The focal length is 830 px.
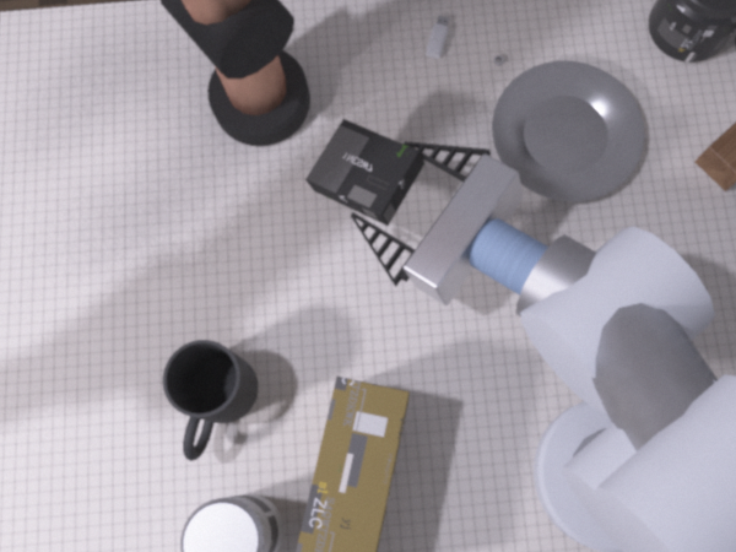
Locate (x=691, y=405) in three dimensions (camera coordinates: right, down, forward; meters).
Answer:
(0.210, 0.084, 0.538)

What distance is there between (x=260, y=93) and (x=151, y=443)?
0.350 metres

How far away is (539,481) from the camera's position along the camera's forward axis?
0.754m

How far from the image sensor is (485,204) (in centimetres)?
70.7

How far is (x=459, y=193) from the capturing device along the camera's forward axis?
0.717 metres

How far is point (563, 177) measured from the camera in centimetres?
84.3

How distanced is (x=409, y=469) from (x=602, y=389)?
9.73 inches

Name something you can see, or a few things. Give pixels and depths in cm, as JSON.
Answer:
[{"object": "box", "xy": [366, 171], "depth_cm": 76.2}, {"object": "plate", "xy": [568, 130], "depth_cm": 85.7}, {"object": "mug", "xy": [207, 388], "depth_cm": 81.2}]

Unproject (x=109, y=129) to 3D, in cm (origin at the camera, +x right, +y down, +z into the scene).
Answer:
(-27.2, -15.5, 88.2)

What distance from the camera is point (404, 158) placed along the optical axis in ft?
2.481

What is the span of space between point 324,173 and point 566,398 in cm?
31.5

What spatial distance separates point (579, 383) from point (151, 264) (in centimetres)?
43.8

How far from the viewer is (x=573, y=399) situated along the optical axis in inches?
31.46

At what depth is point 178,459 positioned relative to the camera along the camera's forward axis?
0.802m

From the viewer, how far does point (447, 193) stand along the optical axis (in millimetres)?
851

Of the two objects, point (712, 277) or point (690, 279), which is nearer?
point (690, 279)
